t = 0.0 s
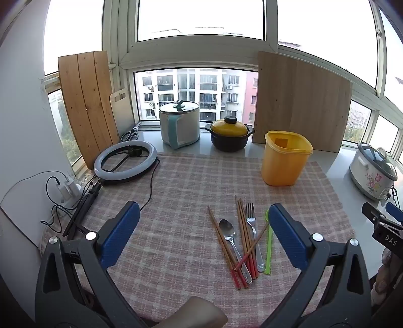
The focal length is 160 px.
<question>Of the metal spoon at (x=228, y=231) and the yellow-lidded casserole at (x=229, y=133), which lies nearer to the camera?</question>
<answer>metal spoon</answer>
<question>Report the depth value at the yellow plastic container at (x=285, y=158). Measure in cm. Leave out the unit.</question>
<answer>37.5</answer>
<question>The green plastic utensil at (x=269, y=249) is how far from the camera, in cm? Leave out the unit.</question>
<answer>27.9</answer>
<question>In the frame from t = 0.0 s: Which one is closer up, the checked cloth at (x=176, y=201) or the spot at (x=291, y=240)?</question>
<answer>spot at (x=291, y=240)</answer>
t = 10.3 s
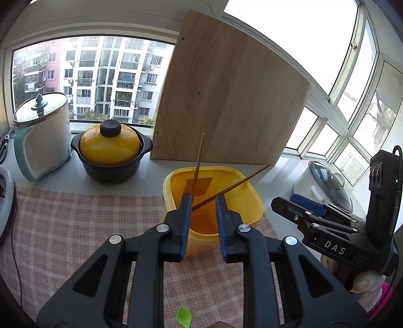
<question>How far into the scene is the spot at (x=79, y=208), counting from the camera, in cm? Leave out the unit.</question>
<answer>23.3</answer>
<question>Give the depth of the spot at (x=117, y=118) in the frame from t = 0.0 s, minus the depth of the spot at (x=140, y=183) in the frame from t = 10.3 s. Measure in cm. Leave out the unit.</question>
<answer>29.2</answer>
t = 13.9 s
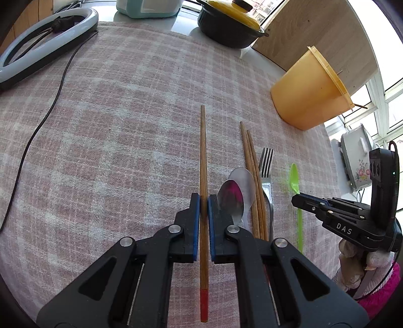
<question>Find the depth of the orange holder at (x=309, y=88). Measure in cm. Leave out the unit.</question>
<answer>19.0</answer>
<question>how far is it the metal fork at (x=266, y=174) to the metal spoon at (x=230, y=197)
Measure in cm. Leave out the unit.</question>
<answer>8.1</answer>
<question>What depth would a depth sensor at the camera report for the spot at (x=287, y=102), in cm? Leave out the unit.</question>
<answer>24.0</answer>
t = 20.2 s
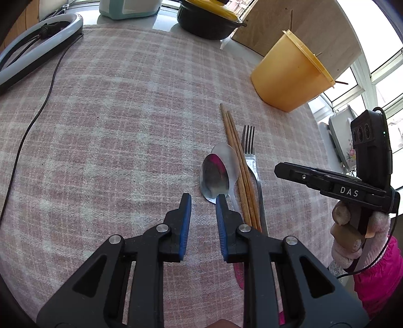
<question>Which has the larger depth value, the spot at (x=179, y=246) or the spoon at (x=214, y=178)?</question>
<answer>spoon at (x=214, y=178)</answer>
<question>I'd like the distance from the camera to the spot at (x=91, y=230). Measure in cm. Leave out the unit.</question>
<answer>9.8</answer>
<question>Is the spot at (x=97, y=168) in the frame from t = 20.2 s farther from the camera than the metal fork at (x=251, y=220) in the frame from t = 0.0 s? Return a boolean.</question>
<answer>false</answer>
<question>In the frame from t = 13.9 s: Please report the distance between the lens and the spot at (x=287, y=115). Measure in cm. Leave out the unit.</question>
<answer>25.3</answer>
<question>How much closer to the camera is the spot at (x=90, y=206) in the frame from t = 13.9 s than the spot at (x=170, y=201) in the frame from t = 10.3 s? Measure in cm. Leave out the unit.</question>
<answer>7.8</answer>
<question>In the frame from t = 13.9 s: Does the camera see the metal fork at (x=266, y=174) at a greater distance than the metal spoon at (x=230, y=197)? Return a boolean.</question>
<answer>true</answer>
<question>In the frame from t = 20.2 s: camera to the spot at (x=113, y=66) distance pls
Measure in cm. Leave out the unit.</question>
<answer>16.0</answer>
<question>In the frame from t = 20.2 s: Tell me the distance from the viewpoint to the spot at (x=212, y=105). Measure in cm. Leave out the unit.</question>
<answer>20.8</answer>
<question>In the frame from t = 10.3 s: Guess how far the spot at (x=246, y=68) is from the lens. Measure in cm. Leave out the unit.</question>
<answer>36.6</answer>
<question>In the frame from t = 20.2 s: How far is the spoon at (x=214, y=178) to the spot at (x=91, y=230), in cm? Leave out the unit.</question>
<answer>13.0</answer>
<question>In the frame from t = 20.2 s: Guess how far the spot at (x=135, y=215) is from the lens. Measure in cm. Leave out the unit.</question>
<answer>12.2</answer>
